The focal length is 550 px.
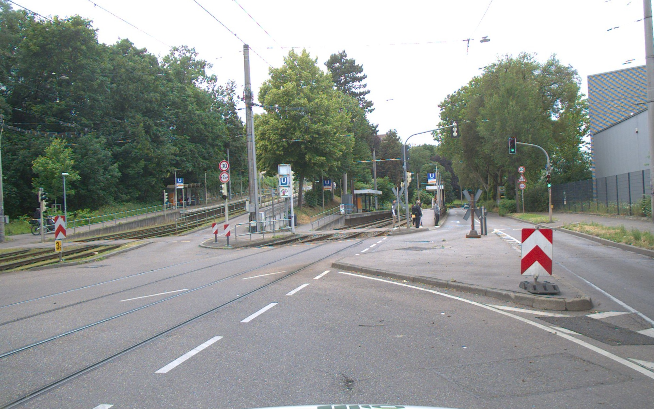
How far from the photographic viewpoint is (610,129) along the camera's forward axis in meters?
47.8

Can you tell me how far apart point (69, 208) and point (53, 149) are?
6.91 meters

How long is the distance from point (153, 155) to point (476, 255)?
50025mm

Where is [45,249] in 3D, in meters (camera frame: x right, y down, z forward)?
(-15.29, 2.46, 29.30)

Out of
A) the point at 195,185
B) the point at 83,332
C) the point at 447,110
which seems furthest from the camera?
the point at 447,110

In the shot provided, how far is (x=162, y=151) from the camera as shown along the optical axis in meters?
60.8

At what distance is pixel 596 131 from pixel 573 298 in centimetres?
5076

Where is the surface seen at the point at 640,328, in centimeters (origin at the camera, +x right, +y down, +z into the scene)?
(386, 151, 688)

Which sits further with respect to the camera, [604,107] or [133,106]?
[133,106]

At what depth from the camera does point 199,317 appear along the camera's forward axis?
26.8 feet

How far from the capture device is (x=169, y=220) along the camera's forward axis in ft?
179

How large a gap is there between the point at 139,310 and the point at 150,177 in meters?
57.3

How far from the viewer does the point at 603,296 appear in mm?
9273

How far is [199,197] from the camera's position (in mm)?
72886

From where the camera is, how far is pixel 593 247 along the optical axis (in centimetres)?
1910

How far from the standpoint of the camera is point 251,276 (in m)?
13.2

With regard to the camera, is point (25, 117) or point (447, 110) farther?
point (447, 110)

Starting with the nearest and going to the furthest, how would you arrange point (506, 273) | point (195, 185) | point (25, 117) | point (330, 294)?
point (330, 294), point (506, 273), point (25, 117), point (195, 185)

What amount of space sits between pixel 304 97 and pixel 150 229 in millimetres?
16914

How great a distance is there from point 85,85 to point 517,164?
4323 centimetres

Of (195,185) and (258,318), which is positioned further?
(195,185)

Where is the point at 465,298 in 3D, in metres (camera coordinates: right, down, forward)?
(2.17, 1.51, 8.98)

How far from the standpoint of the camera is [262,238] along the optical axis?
1179 inches
